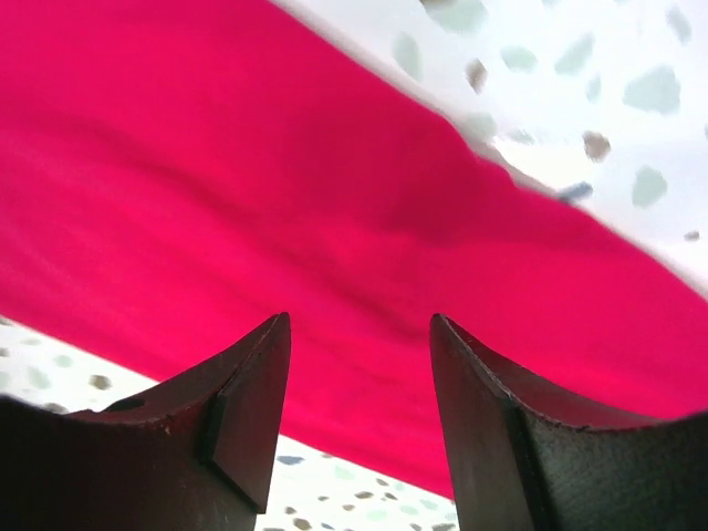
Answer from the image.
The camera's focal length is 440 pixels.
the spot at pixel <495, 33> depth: 14.1 centimeters
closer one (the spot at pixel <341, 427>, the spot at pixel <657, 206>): The spot at pixel <657, 206>
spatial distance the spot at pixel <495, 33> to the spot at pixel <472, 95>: 2.0 centimeters
